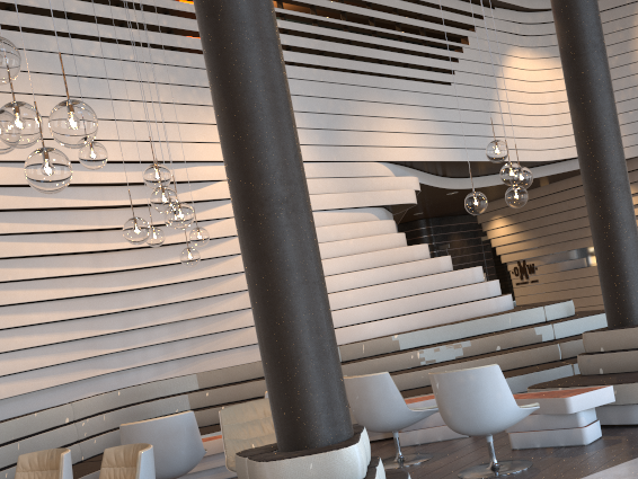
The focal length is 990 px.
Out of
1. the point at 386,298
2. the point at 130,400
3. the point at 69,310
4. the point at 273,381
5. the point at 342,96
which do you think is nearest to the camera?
the point at 273,381

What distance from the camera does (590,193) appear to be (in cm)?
829

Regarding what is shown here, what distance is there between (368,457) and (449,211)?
52.6 feet

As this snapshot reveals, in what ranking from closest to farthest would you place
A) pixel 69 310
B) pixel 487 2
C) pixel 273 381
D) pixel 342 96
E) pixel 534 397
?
pixel 273 381, pixel 534 397, pixel 69 310, pixel 342 96, pixel 487 2

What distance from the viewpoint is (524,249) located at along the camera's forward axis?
19.8 m

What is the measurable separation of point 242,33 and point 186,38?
5.13 m

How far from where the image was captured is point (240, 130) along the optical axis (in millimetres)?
4697

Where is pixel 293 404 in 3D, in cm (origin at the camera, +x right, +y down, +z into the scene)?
(-12, 77, 462)

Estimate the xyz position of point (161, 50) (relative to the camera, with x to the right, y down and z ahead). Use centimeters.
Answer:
(-144, -173, 938)

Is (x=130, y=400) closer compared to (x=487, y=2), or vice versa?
(x=130, y=400)

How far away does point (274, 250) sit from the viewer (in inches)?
183

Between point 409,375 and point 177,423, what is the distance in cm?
297

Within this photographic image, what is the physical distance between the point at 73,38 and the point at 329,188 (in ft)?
11.4

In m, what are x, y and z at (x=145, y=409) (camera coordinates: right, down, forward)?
(-1.67, 1.64, 9.51)

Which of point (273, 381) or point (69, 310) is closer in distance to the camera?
point (273, 381)

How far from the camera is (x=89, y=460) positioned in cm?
868

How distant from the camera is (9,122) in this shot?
3608 millimetres

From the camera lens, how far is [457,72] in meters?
13.9

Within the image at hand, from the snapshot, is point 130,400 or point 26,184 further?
point 130,400

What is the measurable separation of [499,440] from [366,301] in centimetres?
267

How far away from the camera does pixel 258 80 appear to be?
4706 mm

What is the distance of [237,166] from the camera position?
4.72 metres

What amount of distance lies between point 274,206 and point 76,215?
4.24m
